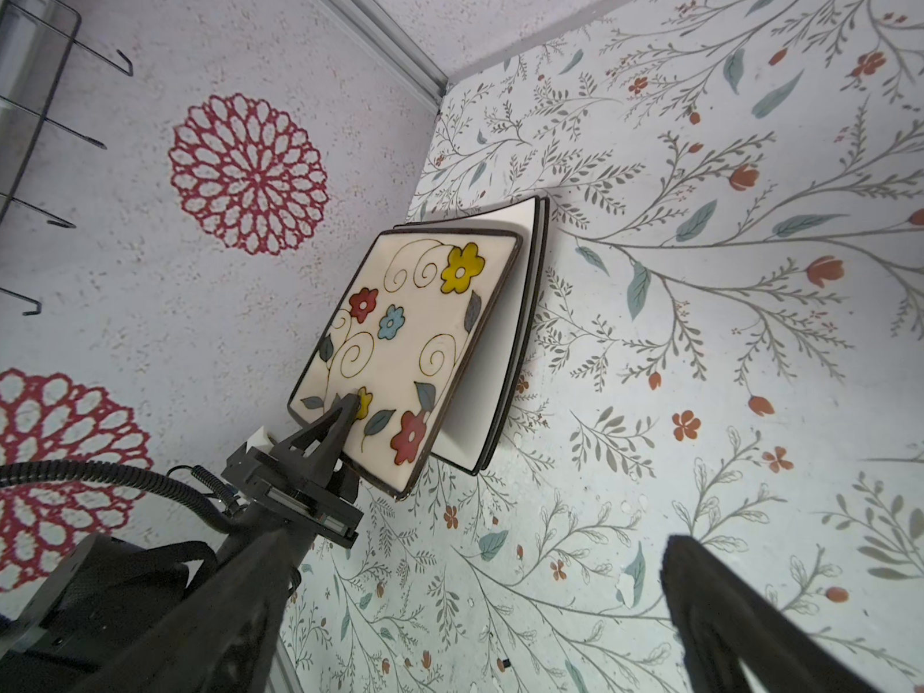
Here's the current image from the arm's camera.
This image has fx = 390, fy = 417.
In the photo, the floral plate located at 409,335 is found to the left of the gripper.
From the lens, the white plate located at 472,423 is about 12.1 inches away.
For the fingertips to be even with the floral plate located at 409,335, the arm must advance 10.1 inches.
